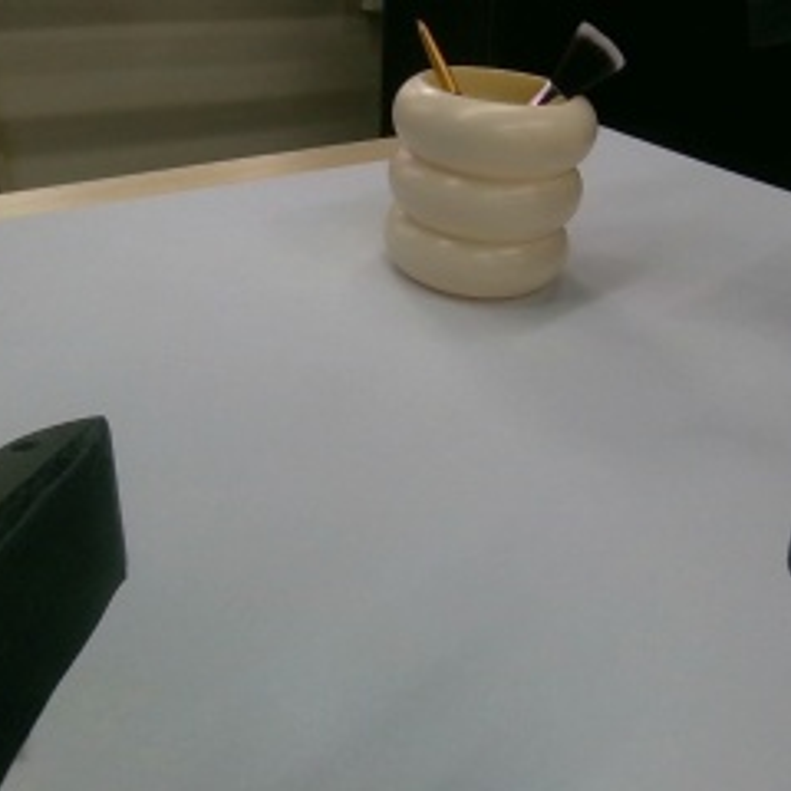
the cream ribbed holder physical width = 9.8 centimeters
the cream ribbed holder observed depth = 33.1 centimeters
